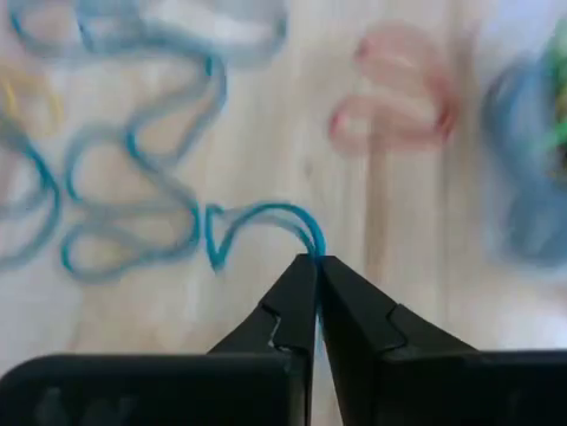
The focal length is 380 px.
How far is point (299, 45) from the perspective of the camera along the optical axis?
0.229 meters

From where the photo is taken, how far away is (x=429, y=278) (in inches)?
7.99

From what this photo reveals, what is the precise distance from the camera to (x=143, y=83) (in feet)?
0.681

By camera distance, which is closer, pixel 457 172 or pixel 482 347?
pixel 482 347

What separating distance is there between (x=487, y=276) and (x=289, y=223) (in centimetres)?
11.2

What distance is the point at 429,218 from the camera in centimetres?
21.2

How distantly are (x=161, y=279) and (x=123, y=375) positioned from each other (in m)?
0.156

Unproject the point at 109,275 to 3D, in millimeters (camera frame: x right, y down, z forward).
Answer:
(-81, 29, 180)

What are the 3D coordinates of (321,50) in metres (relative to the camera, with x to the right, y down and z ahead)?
(0.023, -0.098, 0.231)

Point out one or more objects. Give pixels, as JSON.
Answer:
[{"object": "blue band", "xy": [255, 219]}]

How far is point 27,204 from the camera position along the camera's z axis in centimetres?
18.2

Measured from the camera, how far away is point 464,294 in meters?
0.204

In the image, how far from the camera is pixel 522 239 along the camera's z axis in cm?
20.8

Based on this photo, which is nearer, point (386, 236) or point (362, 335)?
point (362, 335)

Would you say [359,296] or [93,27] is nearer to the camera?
[359,296]

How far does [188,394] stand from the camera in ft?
0.113

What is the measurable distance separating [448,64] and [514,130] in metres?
0.065

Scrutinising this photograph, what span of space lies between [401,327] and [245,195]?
142 mm
